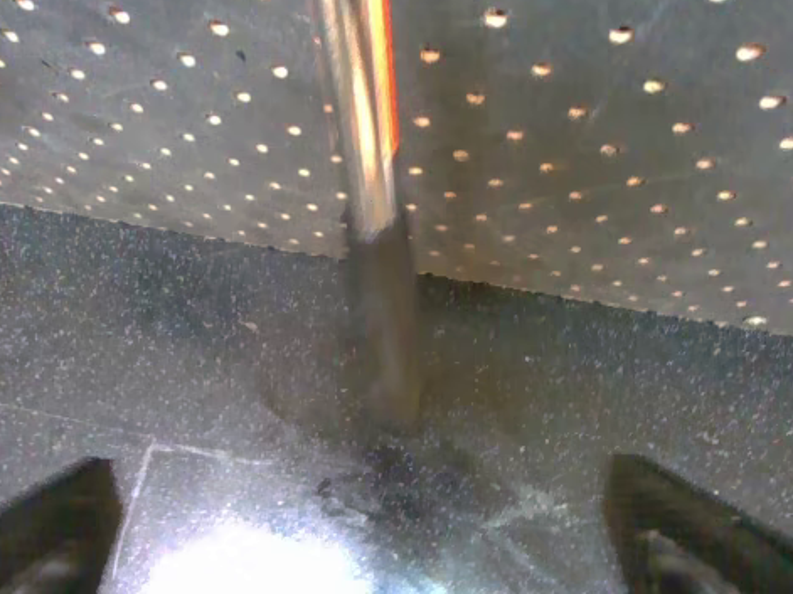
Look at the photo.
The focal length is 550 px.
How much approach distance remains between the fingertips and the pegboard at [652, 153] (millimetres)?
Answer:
Something like 78 mm.
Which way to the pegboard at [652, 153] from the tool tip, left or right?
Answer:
Right.
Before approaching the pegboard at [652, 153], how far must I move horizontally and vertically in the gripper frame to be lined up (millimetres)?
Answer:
Go 77 mm to the right and 37 mm up.
